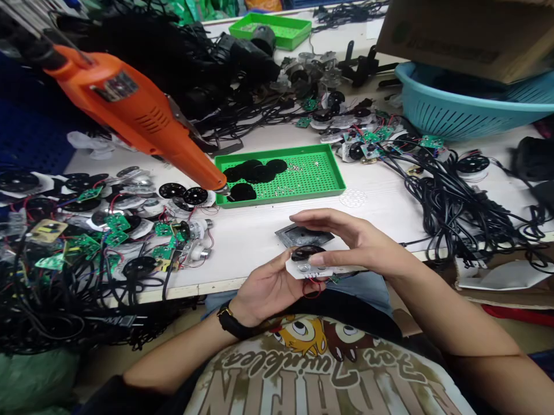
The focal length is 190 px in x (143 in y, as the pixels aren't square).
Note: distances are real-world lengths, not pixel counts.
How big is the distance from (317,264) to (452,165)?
42.4cm

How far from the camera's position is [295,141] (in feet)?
1.47

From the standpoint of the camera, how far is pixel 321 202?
36.5 centimetres

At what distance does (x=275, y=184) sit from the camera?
15.19 inches

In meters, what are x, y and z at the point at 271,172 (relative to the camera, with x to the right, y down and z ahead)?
(-0.011, -0.096, 0.391)

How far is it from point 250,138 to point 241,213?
0.833 feet

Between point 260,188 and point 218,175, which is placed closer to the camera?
point 218,175

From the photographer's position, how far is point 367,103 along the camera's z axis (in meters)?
0.46

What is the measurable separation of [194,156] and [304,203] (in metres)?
0.23

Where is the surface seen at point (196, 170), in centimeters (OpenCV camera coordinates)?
(-8.2, -5.0, 19.7)

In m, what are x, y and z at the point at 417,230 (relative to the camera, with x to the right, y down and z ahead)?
(0.254, 0.056, 0.319)

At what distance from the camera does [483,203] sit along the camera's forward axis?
0.909 feet

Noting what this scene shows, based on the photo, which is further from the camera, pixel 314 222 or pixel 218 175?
pixel 314 222

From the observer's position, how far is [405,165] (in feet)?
1.24

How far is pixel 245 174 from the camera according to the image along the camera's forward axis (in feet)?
1.31

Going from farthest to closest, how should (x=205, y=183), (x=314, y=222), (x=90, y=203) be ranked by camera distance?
(x=90, y=203), (x=314, y=222), (x=205, y=183)

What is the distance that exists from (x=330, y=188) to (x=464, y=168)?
0.27m

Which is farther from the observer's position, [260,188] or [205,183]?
[260,188]

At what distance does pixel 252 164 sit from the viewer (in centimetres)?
40.4

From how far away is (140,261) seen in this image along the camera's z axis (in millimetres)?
319

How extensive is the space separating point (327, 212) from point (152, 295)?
0.34 m

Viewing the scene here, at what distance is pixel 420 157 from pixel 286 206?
31.5cm

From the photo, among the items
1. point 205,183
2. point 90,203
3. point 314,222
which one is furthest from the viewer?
point 90,203
